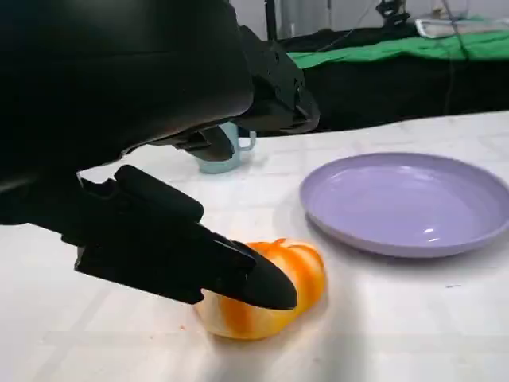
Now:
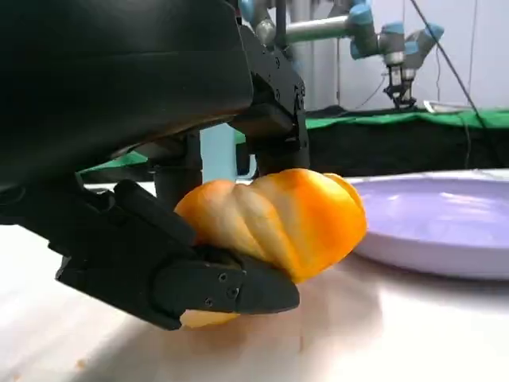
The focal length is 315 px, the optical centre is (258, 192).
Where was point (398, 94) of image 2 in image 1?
[390, 11]
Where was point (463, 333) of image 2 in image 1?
[382, 295]
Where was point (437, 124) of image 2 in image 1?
[423, 59]
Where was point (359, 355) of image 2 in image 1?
[325, 312]
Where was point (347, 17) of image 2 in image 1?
out of view
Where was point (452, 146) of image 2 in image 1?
[436, 80]
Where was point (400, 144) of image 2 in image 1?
[387, 81]
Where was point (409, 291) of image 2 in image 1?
[359, 265]
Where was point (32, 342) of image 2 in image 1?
[144, 314]
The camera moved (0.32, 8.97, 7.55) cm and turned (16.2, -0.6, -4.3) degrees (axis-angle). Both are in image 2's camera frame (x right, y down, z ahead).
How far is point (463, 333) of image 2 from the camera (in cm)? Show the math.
In image 1: (382, 295)
Lens distortion: small
With the camera's turn undone = (382, 295) rotated by (-16.2, 0.6, 4.3) degrees = (392, 419)
Shift in y = 419 - 333 = 86 px
Pixels from centre = 419 - 192 = 227 px
Depth = (focal length × move down - pixels from centre × move ahead) / shift = (315 × 8.97 - 227 × 7.55) / 86 = (2825.55 - 1713.85) / 86 = 1111.7 / 86 = 12.9 cm
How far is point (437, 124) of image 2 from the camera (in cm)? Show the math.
In image 1: (423, 59)
Lens distortion: small
With the camera's turn undone = (423, 59) rotated by (-16.2, 0.6, 4.3) degrees = (422, 166)
Shift in y = 166 - 124 = 42 px
Pixels from centre = 166 - 192 = -26 px
Depth = (focal length × move down - pixels from centre × move ahead) / shift = (315 × 8.97 - (-26) × 7.55) / 42 = (2825.55 - (-196.3)) / 42 = 3021.85 / 42 = 71.9 cm
